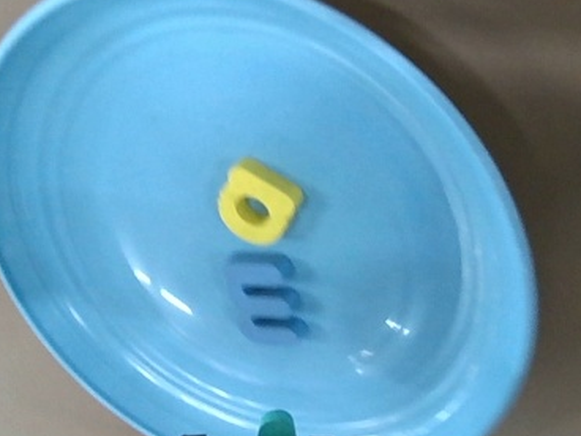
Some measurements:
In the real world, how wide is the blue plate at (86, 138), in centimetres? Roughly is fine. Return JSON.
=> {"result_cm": 19}
